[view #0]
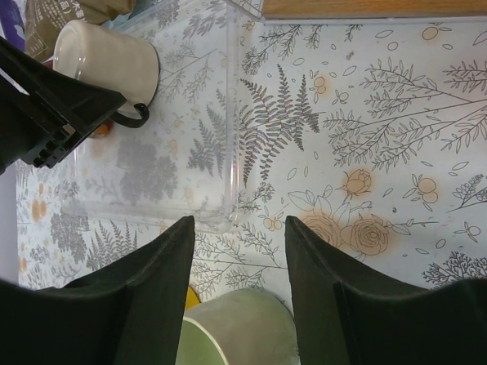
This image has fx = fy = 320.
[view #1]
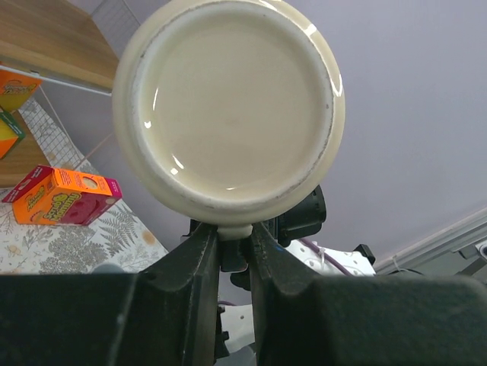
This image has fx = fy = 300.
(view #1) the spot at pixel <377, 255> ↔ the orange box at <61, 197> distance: 718 mm
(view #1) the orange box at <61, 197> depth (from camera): 469 mm
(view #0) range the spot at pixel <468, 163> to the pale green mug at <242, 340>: 183 mm
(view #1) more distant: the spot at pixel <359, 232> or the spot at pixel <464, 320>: the spot at pixel <359, 232>
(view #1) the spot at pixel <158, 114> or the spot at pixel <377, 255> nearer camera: the spot at pixel <158, 114>
